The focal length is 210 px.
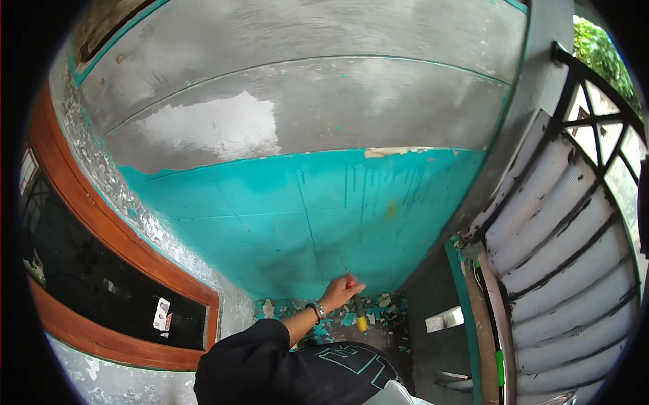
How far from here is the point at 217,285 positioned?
939mm

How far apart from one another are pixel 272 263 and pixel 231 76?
791mm

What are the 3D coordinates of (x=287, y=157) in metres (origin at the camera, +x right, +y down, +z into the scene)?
(-0.104, -0.101, 0.437)

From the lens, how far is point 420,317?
1.062m

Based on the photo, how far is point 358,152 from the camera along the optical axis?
44.1 cm

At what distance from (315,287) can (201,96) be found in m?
1.148

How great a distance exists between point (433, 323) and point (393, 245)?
68.3 centimetres

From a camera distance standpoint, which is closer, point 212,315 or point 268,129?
point 268,129

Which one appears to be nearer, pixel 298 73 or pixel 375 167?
pixel 298 73

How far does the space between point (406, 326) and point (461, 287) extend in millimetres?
879

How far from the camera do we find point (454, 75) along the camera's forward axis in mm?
293

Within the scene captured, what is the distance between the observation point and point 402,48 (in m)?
0.262

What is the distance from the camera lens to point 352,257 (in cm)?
87.0

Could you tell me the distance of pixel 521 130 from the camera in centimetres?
35.5

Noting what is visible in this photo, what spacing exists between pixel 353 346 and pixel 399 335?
1.136 m

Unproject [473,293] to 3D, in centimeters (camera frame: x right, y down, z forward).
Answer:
(49.4, 32.3, 57.5)

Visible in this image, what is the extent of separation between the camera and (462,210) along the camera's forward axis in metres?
0.625

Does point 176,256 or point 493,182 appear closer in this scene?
point 493,182

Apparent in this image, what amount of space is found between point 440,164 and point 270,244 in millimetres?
632

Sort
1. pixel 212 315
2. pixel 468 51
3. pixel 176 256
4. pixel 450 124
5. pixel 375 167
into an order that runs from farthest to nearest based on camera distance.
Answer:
pixel 212 315 > pixel 176 256 > pixel 375 167 > pixel 450 124 > pixel 468 51

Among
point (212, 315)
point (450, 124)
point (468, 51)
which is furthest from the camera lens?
point (212, 315)

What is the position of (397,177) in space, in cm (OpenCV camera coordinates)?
(15.6, -6.7, 50.9)

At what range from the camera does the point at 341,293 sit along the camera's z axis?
21.30 inches
